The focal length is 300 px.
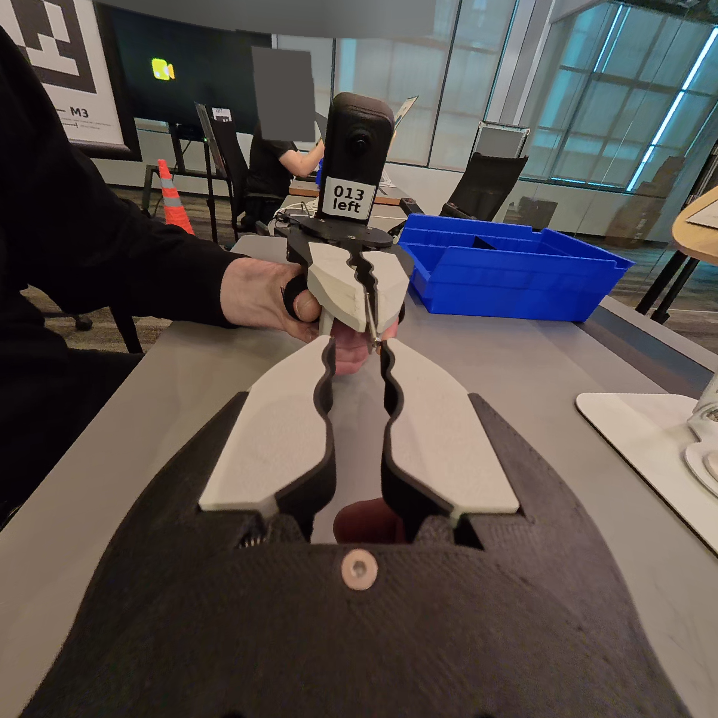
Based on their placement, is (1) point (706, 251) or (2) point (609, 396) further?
(2) point (609, 396)

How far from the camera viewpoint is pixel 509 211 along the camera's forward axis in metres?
4.606

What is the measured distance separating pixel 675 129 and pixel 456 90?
313.6 cm

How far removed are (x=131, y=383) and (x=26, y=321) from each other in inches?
3.73

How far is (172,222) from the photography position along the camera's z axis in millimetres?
2318

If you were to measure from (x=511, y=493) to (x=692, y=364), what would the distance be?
1.813ft

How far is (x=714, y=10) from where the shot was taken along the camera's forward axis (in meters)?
3.410

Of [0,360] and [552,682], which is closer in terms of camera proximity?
[552,682]

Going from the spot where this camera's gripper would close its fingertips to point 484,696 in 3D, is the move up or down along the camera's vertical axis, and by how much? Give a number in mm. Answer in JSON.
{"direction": "down", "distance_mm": 51}

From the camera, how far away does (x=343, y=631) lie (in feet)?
0.143

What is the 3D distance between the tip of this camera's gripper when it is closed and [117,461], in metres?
0.190

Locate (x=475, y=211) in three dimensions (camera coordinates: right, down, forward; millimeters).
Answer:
(481, -608, 1239)

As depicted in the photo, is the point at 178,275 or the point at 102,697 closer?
the point at 102,697

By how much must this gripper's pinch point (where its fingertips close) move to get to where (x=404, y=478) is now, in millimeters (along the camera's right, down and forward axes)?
(10, 35, -75)

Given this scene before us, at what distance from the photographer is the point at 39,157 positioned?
0.233 meters

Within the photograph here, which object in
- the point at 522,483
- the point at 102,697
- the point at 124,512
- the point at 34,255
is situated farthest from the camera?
the point at 34,255

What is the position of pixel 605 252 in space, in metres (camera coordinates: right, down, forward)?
(0.375, -0.161, 0.458)

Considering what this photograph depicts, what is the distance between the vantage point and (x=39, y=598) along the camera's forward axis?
144 mm

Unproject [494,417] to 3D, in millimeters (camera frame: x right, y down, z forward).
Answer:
(39, 17, 86)

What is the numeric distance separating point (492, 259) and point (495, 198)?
95.4cm

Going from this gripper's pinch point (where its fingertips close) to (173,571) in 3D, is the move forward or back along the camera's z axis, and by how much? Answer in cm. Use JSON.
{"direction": "back", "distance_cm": 9.2}

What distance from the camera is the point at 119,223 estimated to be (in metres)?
0.309

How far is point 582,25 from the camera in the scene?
3677 mm

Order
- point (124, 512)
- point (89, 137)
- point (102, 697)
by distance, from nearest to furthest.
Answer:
point (102, 697)
point (124, 512)
point (89, 137)

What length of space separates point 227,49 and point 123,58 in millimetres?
956

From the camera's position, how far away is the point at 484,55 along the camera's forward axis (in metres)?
3.975

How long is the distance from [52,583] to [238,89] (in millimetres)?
4191
